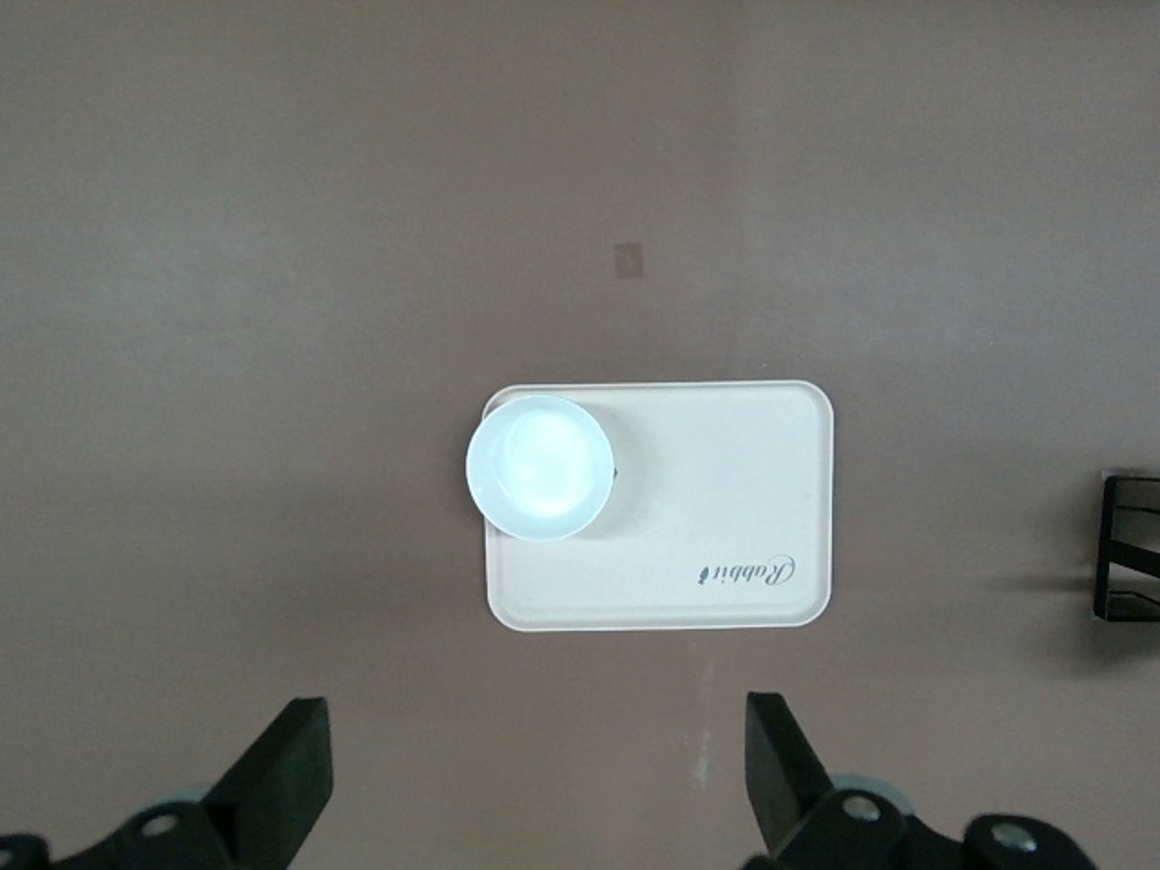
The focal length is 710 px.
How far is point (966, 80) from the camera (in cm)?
58.8
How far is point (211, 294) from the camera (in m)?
0.61
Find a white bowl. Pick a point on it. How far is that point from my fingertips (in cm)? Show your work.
Where the fingertips would meet: at (541, 708), depth ≈ 16.4 cm
White bowl: at (541, 470), depth ≈ 60.1 cm
Forward = object depth - fingertip depth = 60.1 - 16.4 = 43.7 cm
Right of the fingertips ≈ -2.8 cm
Down from the fingertips ≈ -3.9 cm
Distance = √(forward² + right² + down²) = √(43.7² + (-2.8)² + (-3.9)²) = 44.0 cm
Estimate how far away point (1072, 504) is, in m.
0.62
